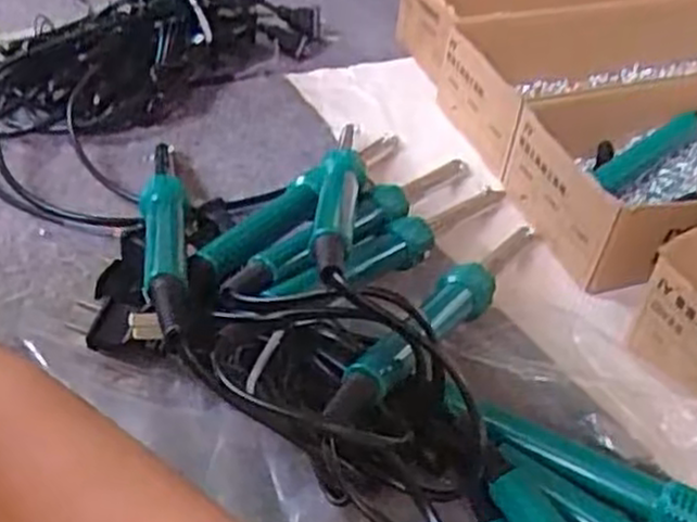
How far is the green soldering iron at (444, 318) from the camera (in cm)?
36.1
